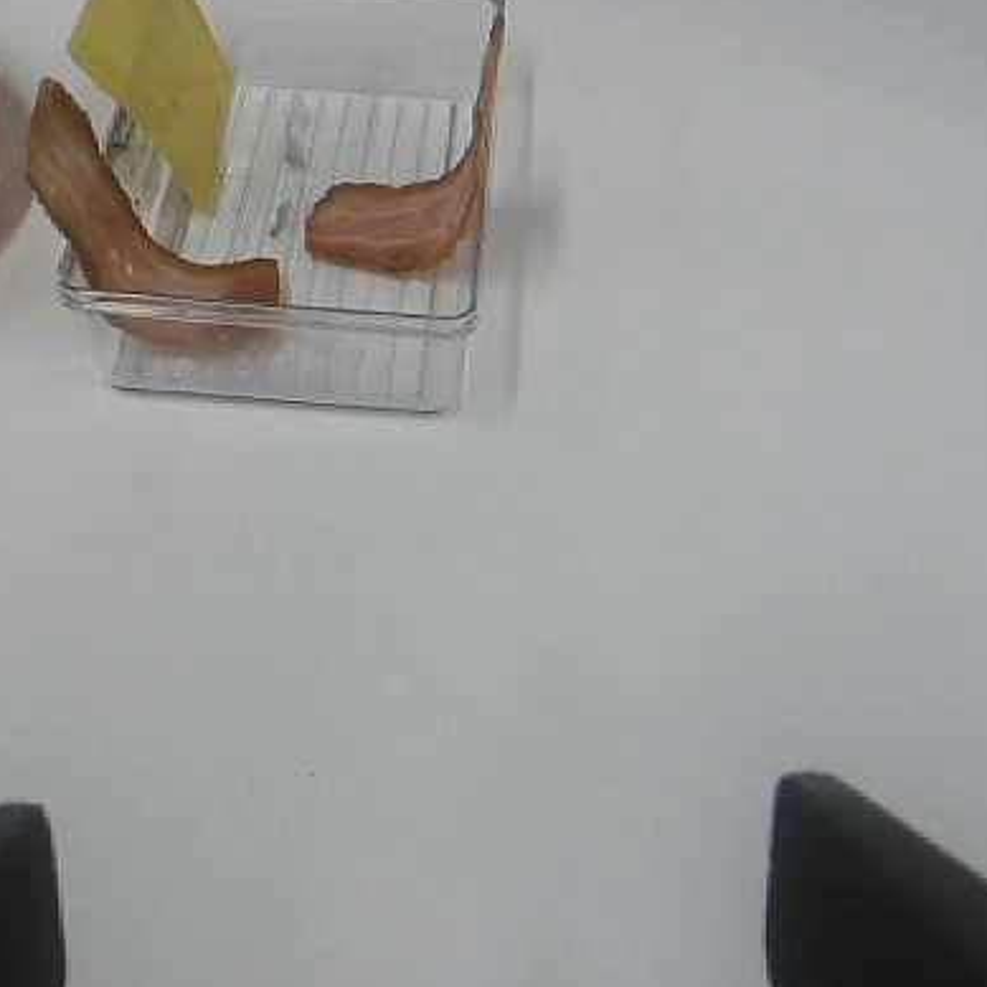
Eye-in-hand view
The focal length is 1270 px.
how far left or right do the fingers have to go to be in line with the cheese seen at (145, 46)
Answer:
8.0 centimetres to the left.
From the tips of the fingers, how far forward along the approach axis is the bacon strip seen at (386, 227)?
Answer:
36.9 centimetres.
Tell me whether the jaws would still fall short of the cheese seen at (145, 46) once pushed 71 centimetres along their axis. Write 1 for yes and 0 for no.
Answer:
0
